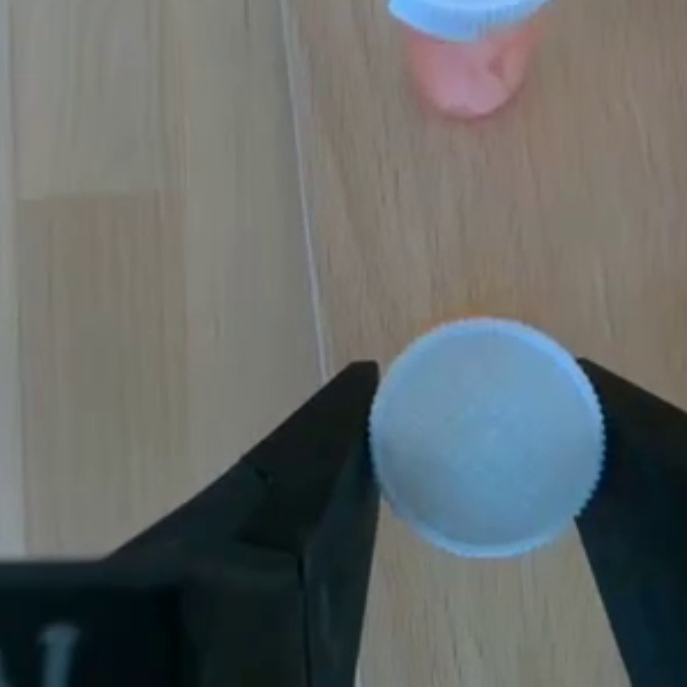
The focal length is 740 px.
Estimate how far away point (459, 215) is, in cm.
14.8
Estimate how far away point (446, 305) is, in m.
0.147
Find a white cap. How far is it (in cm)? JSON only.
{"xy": [487, 411], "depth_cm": 8.4}
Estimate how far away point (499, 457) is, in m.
0.083
